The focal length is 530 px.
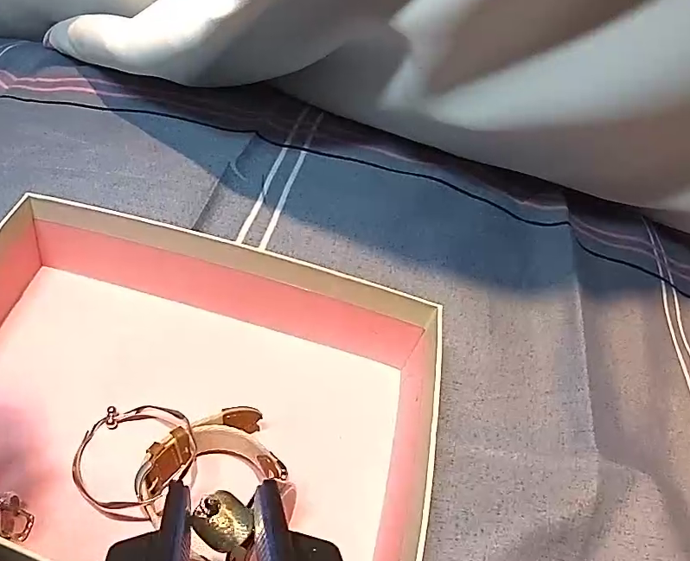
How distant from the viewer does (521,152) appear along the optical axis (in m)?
0.336

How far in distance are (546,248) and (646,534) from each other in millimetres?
192

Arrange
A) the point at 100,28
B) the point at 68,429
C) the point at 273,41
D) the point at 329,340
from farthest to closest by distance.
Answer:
the point at 100,28 > the point at 273,41 > the point at 329,340 > the point at 68,429

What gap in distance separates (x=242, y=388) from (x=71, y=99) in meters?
0.284

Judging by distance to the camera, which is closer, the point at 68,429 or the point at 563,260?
the point at 68,429

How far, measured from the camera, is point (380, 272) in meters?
0.298

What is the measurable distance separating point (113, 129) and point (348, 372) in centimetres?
23.7

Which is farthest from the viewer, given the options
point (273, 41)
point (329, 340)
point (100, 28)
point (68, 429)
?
point (100, 28)

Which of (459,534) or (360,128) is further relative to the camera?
(360,128)

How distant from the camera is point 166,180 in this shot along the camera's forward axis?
1.013 feet

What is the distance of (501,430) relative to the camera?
0.793 ft

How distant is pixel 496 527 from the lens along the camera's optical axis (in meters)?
0.205

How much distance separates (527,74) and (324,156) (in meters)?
0.149

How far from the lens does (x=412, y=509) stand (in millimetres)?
172

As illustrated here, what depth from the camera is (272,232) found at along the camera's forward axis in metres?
0.303

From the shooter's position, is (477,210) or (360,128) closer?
(477,210)

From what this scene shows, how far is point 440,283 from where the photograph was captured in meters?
0.302

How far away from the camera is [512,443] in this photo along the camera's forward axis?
0.776ft

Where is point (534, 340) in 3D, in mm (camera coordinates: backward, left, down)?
(-287, -108, 30)

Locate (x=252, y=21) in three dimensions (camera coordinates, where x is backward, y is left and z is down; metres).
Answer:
(-0.248, 0.040, -0.134)

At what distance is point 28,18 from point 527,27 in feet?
1.419

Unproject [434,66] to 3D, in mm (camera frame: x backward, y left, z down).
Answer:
(-276, -54, -118)

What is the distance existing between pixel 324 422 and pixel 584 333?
164 mm
